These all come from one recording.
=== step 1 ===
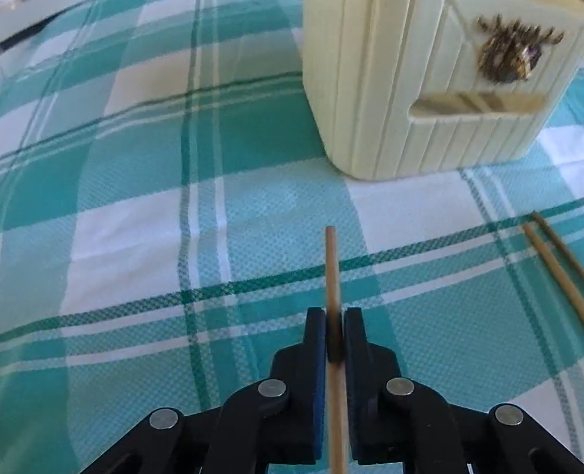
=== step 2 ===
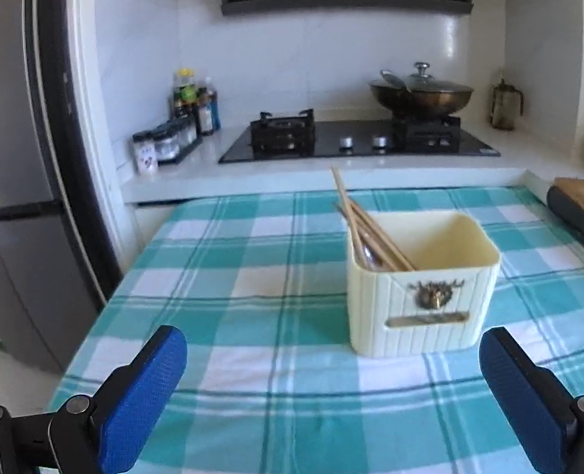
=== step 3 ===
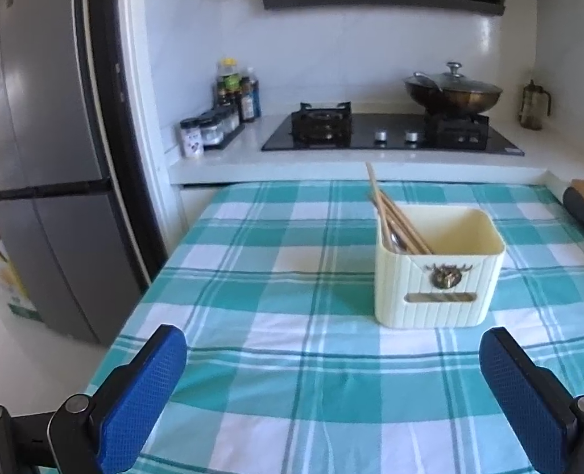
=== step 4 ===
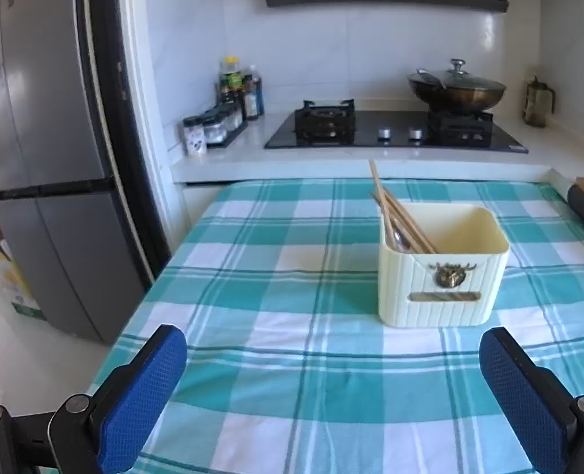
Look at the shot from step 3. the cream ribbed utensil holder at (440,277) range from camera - 39.2 cm.
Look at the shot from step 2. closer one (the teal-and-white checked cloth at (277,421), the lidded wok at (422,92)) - The teal-and-white checked cloth.
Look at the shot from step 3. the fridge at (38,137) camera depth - 87.9 cm.
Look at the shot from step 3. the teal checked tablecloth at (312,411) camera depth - 36.3 cm.
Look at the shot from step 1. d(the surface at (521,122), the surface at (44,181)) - 33.9 cm.
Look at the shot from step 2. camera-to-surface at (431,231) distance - 42.7 cm.
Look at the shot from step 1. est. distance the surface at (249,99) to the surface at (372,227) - 13.9 cm.
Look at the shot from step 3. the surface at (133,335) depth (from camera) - 48.5 cm.
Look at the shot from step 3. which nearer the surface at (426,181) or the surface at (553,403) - The surface at (553,403).
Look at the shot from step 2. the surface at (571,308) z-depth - 38.8 cm.
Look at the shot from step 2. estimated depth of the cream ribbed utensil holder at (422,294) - 33.0 cm.
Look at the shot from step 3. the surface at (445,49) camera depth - 111.4 cm.
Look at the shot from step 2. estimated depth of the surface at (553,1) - 66.7 cm.
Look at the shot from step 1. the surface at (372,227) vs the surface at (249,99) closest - The surface at (372,227).
